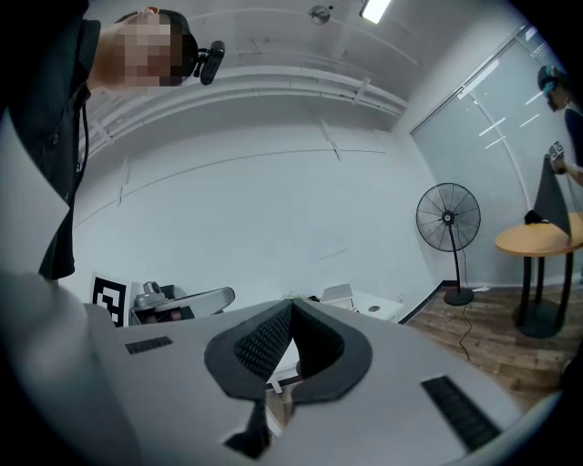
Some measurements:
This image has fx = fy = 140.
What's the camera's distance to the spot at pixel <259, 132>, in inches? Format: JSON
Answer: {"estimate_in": 52}
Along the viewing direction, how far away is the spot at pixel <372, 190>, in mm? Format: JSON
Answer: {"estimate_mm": 1431}
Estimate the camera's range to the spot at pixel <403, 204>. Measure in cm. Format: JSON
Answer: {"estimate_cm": 151}
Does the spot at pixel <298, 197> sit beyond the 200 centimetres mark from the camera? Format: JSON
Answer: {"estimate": false}
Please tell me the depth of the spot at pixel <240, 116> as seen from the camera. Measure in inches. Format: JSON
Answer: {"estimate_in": 52}
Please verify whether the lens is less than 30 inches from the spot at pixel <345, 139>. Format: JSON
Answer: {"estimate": false}
